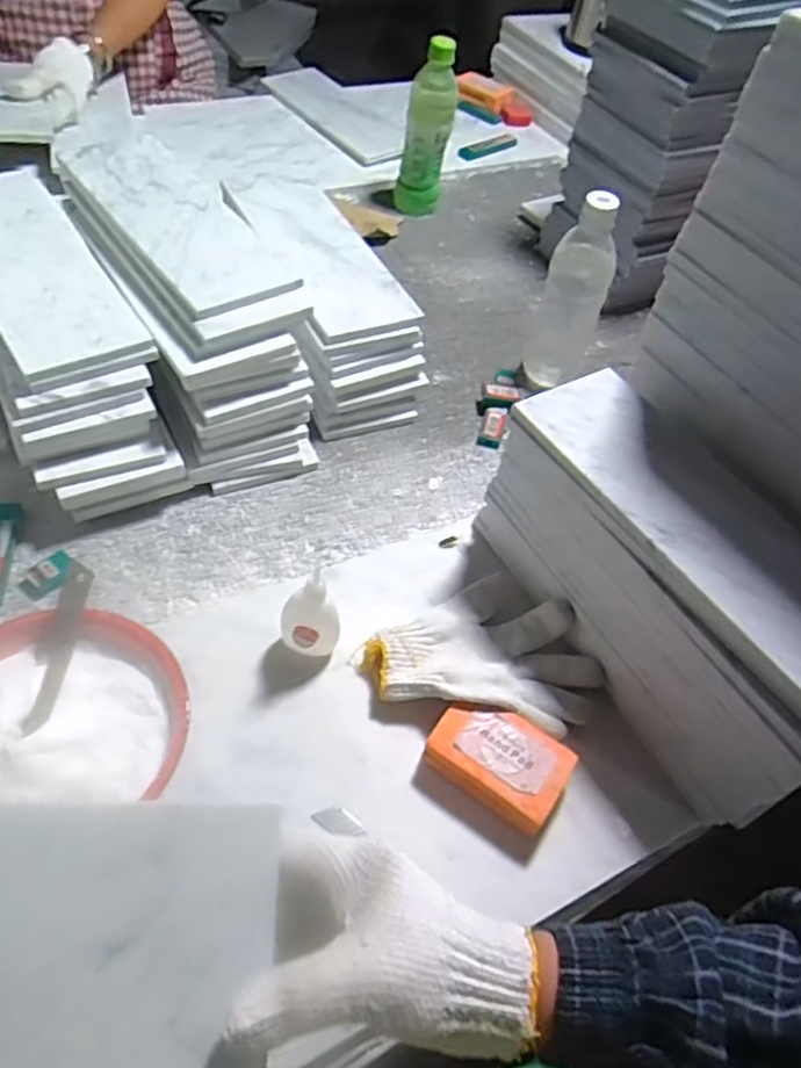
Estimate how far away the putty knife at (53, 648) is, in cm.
47.7
